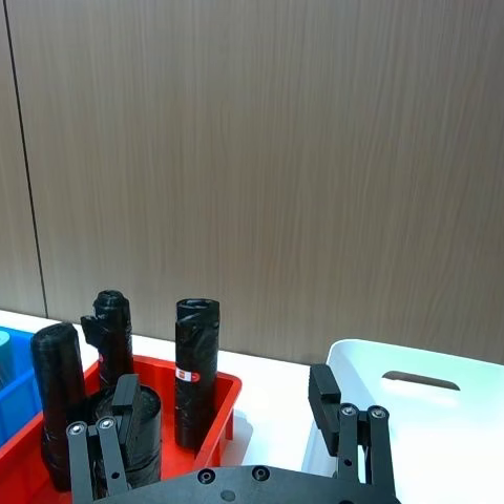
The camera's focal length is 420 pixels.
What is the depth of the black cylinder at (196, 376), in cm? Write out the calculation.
Physical span ≈ 16.1 cm
Opposite edges: (196, 448), (197, 299)
Span in pixels = sqrt((197 - 196)^2 + (448 - 299)^2) = 149 px
Depth = focal length * physical span / span in pixels = 420 * 16.1 / 149 = 45.4 cm
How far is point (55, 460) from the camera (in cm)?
38.3
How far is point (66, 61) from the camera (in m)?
0.59
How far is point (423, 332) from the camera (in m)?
0.55
